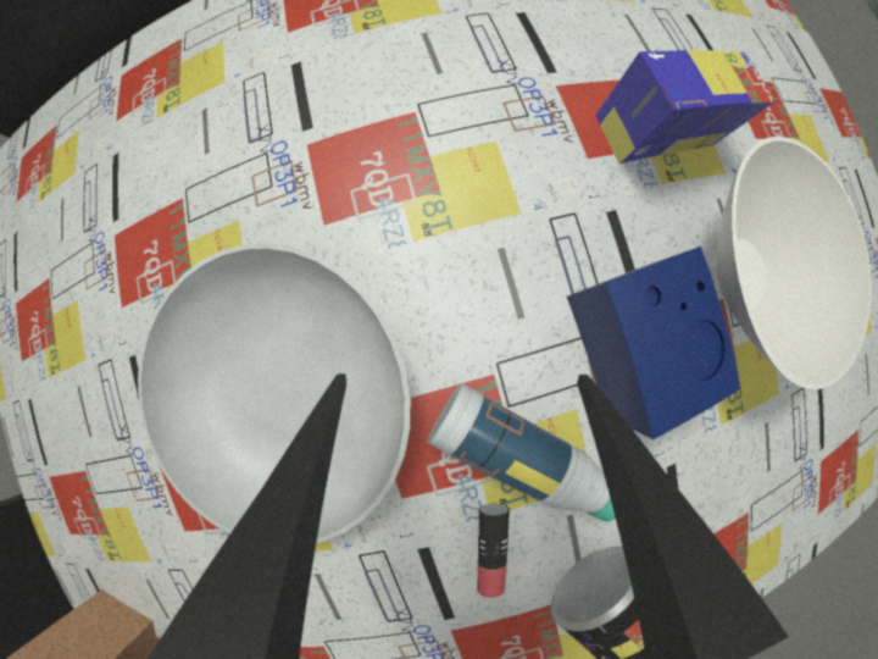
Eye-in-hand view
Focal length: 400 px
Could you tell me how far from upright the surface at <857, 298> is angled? 24 deg
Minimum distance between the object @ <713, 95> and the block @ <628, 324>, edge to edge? 3.1 inches
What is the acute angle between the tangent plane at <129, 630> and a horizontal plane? 90 deg
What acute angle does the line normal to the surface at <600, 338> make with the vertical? 90 deg
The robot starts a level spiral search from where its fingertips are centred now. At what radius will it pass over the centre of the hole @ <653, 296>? 4.4 inches
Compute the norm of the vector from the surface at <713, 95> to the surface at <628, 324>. 6.4 inches
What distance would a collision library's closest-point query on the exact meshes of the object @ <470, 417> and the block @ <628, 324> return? 1.1 inches
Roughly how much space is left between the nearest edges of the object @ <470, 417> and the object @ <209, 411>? 0.6 inches
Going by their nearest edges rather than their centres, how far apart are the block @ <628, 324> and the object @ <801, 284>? 0.4 inches
